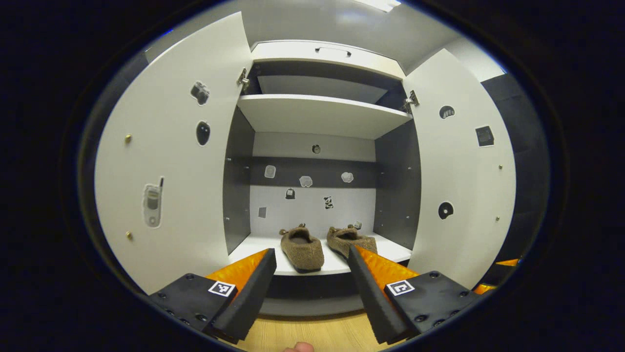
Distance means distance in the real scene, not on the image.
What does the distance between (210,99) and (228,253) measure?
0.395m

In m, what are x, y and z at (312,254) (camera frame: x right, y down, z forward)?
(-0.001, 0.179, 0.292)

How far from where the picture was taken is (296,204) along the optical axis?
59.1 cm

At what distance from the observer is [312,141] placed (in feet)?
1.986

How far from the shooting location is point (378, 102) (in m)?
0.534

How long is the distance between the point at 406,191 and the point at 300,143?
44.0 centimetres

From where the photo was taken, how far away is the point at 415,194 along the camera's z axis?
398 mm

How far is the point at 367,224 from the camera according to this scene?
2.074 feet

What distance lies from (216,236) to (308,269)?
21.5 centimetres

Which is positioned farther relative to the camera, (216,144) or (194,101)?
(216,144)

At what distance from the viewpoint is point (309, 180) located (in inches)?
23.66

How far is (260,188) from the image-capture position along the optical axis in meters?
0.574

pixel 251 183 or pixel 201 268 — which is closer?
pixel 201 268

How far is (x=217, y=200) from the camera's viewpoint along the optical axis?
28.7 centimetres

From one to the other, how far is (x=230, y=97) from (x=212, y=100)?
0.087 meters

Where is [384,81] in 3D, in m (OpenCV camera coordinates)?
(0.253, -0.387, 0.407)

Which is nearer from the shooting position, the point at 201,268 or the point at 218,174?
the point at 201,268
